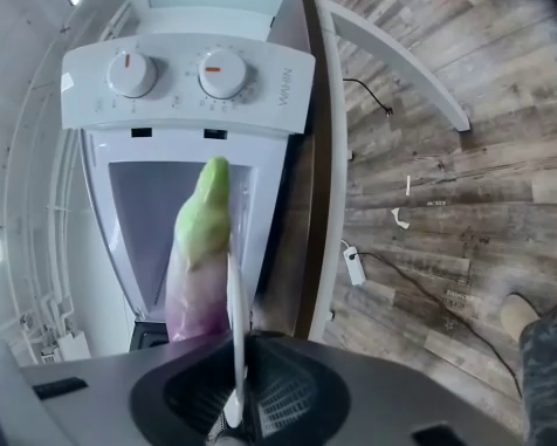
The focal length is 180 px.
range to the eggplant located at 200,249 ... 0.095 meters
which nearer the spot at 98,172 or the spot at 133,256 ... The spot at 98,172
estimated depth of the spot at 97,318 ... 1.523 meters
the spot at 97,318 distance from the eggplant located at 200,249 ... 3.241 meters
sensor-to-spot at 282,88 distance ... 0.141 meters
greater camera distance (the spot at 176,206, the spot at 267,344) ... The spot at 176,206
